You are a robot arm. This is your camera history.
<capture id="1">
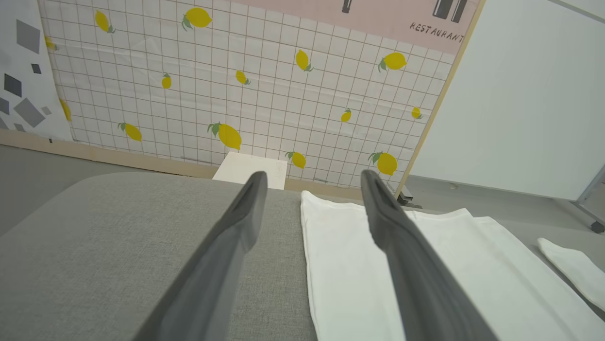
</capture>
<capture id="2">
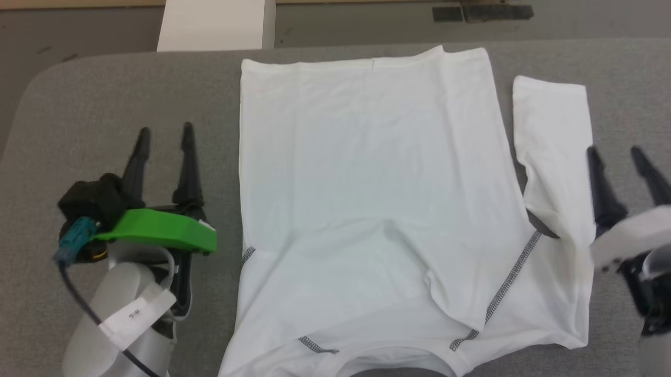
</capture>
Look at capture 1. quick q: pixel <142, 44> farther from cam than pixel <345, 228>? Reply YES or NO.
YES.
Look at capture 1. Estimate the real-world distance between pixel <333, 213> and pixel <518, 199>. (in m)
1.469 m.
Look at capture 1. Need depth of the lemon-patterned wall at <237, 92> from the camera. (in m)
0.778 m.
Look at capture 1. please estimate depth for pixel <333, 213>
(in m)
0.356 m.
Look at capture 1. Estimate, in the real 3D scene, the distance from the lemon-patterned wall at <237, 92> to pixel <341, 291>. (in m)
0.701 m.
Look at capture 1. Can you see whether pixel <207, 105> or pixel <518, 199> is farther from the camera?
Pixel <518, 199>.
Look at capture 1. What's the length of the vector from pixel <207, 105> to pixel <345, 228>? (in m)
0.674 m.
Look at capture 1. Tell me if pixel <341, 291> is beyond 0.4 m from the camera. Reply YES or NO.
NO.
